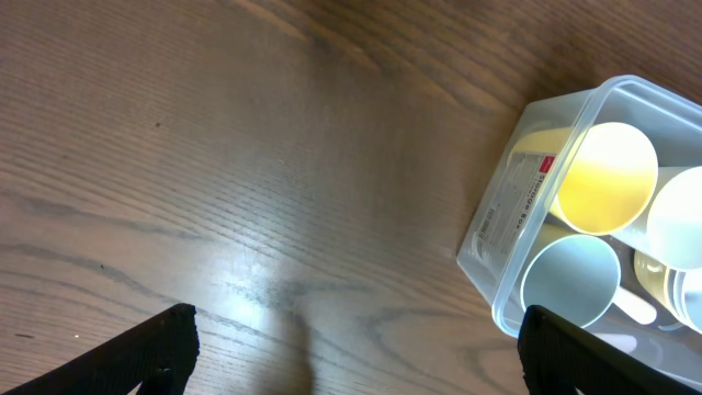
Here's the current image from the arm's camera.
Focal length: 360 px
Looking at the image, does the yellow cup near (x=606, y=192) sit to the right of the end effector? yes
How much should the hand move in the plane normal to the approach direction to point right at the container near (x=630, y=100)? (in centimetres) The gripper should go 18.2 cm right and 2.8 cm up.
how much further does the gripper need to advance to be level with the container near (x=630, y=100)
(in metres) 0.167 m or so.
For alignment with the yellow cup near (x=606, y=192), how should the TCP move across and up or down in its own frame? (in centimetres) You'd move 18.5 cm right and 3.7 cm down.
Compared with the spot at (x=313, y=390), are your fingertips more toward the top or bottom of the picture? The fingertips are nearer the top of the picture than the spot at (x=313, y=390).
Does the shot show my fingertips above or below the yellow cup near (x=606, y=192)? In the shot, the fingertips are below the yellow cup near (x=606, y=192).
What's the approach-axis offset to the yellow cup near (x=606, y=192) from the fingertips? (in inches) That'd be 6.4 in.
